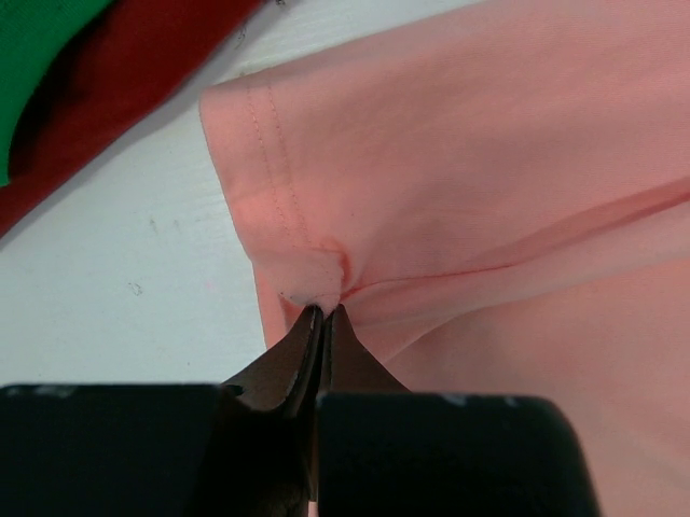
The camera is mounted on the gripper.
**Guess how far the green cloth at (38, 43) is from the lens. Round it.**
Somewhere near 13 cm.

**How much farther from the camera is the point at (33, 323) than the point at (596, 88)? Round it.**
Around 5 cm, I think.

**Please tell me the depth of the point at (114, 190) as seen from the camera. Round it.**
The point at (114, 190) sits about 18 cm away.

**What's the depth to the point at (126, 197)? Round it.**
About 18 cm.

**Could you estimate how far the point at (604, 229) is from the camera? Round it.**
About 16 cm.

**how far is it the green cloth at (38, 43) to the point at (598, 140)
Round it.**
Roughly 19 cm in a straight line.

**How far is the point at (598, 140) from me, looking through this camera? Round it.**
Its depth is about 15 cm.

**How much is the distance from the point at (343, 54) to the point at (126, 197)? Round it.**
11 cm or so.

